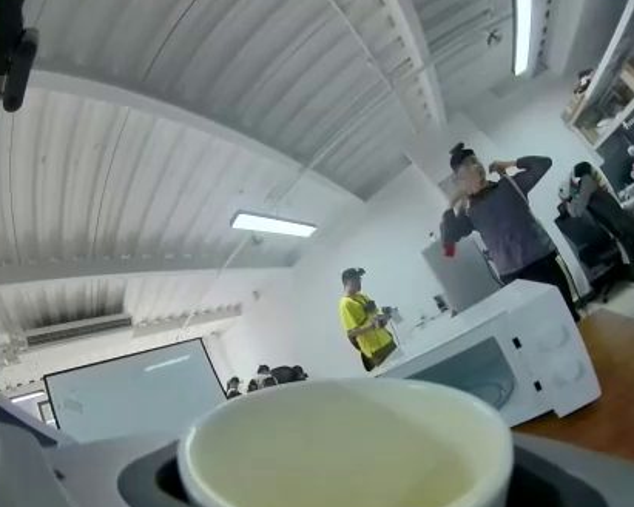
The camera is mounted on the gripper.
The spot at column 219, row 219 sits 2.60 metres from the camera.
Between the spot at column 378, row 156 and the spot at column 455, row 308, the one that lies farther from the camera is the spot at column 378, row 156.
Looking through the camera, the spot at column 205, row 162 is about 1.95 metres away.
